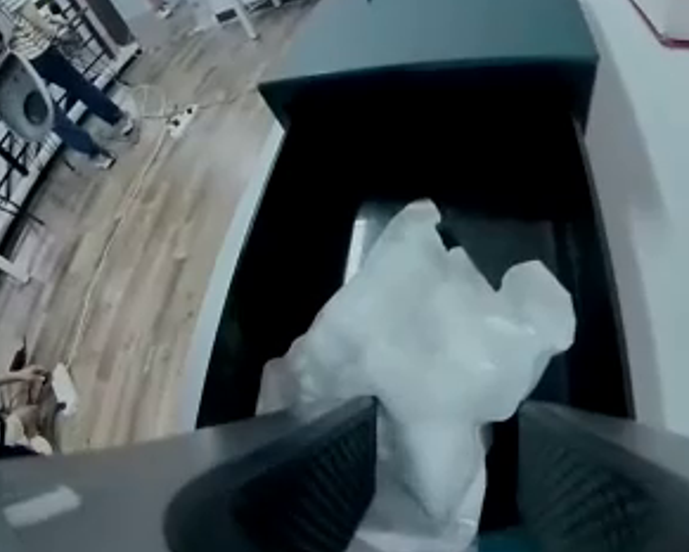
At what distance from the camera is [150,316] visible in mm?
1347

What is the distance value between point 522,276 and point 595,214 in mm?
31

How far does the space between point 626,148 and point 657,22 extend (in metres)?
0.141

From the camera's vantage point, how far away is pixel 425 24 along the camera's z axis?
0.451ft

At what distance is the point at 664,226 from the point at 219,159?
69.14 inches

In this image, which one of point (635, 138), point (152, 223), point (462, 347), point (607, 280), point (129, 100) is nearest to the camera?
point (607, 280)

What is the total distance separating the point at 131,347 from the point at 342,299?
57.52 inches

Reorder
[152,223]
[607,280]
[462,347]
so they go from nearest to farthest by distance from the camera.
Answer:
[607,280]
[462,347]
[152,223]

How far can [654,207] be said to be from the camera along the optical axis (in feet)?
0.403

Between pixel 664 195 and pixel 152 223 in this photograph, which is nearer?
pixel 664 195

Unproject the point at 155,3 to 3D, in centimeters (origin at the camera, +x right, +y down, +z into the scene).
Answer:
(-233.2, -288.8, 332.8)

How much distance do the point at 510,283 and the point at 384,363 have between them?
0.159 ft

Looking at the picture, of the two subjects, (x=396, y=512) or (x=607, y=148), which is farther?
(x=607, y=148)

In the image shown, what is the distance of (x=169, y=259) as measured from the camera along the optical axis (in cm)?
144.6

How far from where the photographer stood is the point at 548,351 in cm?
10.0

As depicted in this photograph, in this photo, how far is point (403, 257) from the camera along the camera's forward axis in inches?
4.73

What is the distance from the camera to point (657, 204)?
123mm

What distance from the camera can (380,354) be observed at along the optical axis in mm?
112

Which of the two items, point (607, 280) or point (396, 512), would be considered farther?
point (396, 512)

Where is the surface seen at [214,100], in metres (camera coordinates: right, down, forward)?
(-0.789, -0.968, 1.940)

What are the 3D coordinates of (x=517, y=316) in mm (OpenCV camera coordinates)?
(54, 14, 105)

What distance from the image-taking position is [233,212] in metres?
1.423

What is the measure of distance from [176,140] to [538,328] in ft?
7.086
